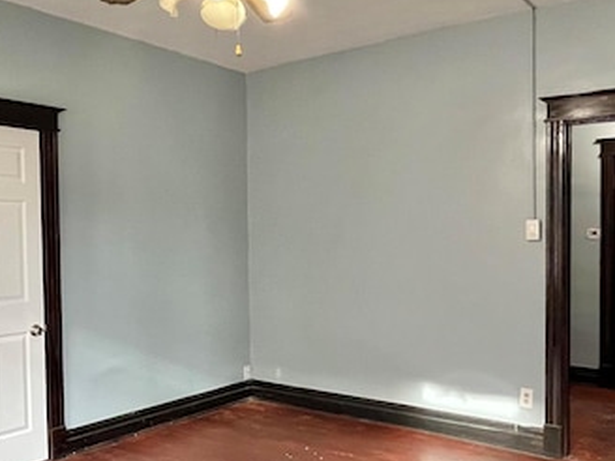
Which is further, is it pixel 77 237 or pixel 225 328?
pixel 225 328

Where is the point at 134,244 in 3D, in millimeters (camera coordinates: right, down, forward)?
(-1206, 105, 4439)

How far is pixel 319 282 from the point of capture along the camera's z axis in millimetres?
4915

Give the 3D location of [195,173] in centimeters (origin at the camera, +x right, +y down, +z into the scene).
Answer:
(-85, -43, 490)

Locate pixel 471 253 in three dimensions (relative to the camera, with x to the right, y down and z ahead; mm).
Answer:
(1075, 160, 4177)

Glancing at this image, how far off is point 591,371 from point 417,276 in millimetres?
2479

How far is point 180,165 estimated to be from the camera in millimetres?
4787

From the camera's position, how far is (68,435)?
3.97 metres

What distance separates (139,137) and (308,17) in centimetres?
144

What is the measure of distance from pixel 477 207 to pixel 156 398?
2.60 m

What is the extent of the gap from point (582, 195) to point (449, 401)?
2.73 metres

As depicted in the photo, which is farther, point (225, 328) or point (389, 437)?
point (225, 328)

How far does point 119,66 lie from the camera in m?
4.36

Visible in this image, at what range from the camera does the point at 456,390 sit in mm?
4229

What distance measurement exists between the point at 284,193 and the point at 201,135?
780mm

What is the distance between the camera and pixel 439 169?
4.31 m

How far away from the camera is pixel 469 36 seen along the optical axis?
4.19 meters

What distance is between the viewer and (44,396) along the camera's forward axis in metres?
3.87

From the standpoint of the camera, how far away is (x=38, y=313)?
3.87 meters

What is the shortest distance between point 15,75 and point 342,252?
2452 mm
